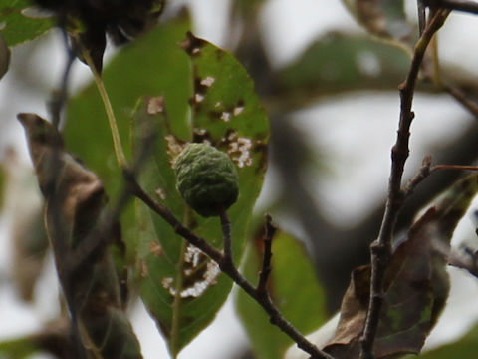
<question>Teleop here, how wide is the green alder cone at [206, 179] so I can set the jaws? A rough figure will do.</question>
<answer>13 mm</answer>
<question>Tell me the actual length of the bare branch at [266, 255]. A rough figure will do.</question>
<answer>16 mm</answer>
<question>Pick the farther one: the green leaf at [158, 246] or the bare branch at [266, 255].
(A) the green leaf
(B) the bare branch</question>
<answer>(A) the green leaf</answer>
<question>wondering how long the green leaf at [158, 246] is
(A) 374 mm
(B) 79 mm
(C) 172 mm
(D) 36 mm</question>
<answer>(B) 79 mm</answer>
